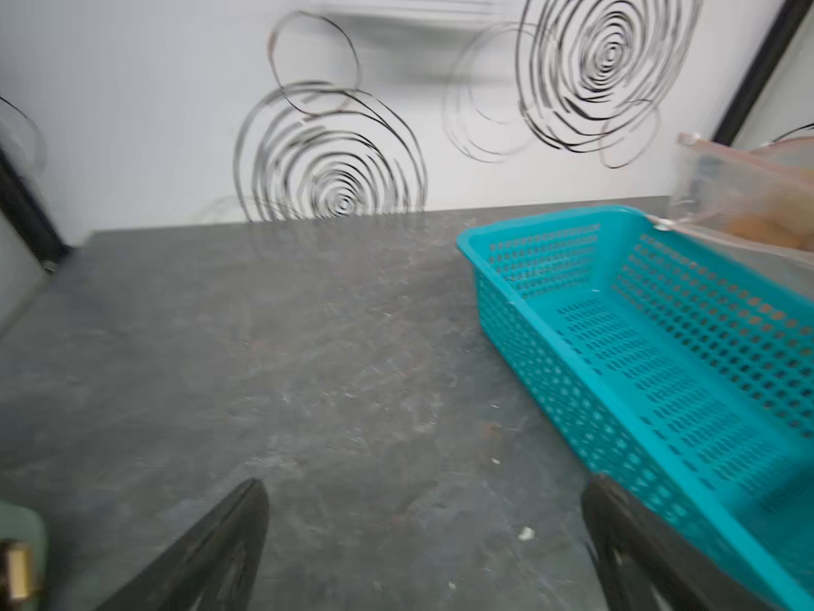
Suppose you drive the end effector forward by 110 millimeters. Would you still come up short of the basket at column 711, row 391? yes
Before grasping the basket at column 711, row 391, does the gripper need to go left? no
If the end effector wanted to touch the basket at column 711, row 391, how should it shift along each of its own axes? right by 305 millimeters; down by 146 millimeters; forward by 220 millimeters
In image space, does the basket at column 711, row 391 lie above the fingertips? yes
